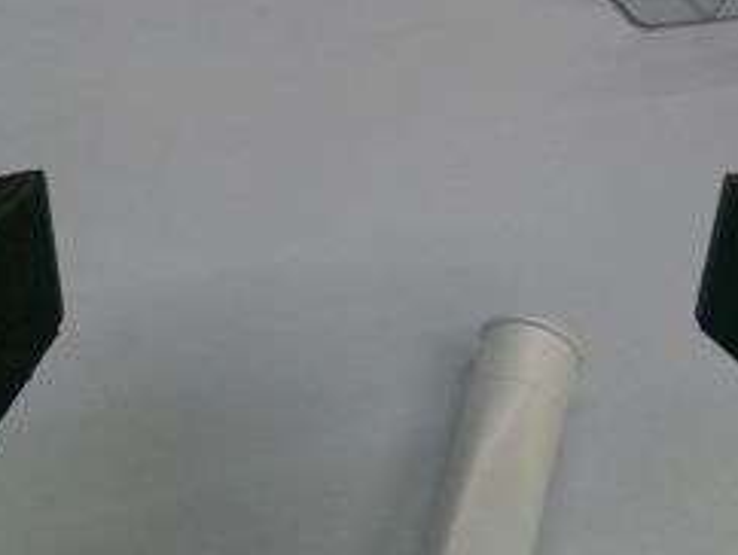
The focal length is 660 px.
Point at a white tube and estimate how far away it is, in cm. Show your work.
Position in the image: (504, 449)
Endpoints: (457, 430), (555, 454)
Apparent size = sqrt((555 - 457)**2 + (454 - 430)**2) = 101 px
Physical size ~ 2.3 cm
Depth = focal length * physical size / apparent size = 660 * 2.3 / 101 = 15.0 cm
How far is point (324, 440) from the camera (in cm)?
16.8
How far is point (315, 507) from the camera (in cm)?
15.8
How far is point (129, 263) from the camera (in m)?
0.192
